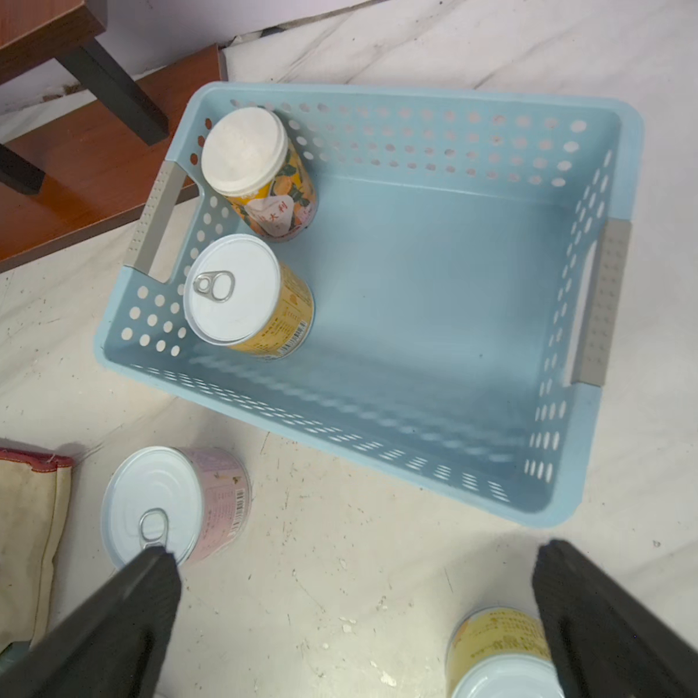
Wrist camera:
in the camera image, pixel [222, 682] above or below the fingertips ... below
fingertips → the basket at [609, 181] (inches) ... 8.7
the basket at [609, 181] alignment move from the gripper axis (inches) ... 5.3 right, then 2.6 up
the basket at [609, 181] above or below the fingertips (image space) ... above
